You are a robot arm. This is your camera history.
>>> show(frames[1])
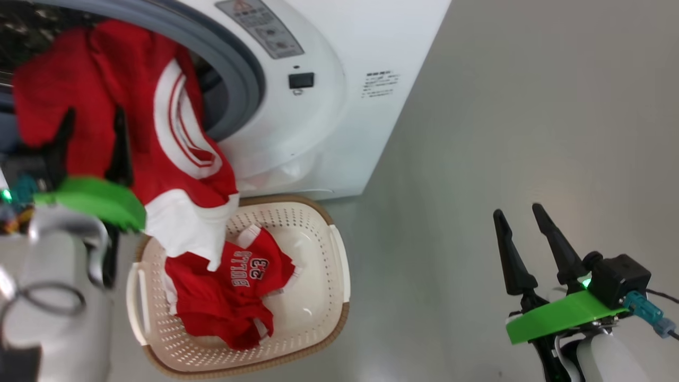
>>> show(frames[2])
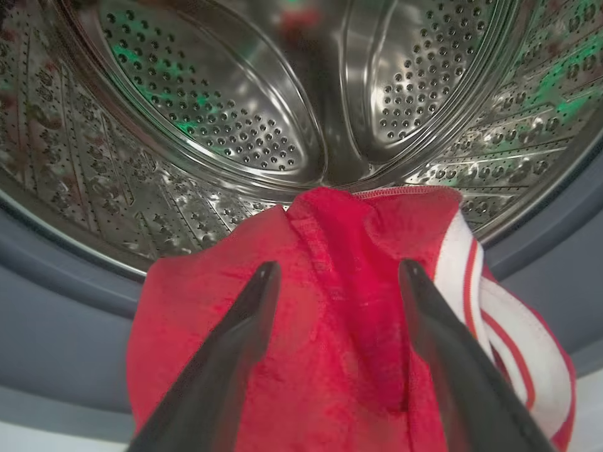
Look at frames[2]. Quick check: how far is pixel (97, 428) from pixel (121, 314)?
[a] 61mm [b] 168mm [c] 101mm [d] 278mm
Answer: a
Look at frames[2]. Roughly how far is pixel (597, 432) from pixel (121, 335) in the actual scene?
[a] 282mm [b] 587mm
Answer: a
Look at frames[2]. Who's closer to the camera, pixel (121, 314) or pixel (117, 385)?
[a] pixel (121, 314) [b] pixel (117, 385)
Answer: b
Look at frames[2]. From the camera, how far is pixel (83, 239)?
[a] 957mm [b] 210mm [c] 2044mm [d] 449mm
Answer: b
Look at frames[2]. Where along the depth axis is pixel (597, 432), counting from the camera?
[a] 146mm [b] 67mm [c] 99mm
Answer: a
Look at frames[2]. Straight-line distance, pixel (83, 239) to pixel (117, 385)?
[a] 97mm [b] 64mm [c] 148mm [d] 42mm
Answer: a
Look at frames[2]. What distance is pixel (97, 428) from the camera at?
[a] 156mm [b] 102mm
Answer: a
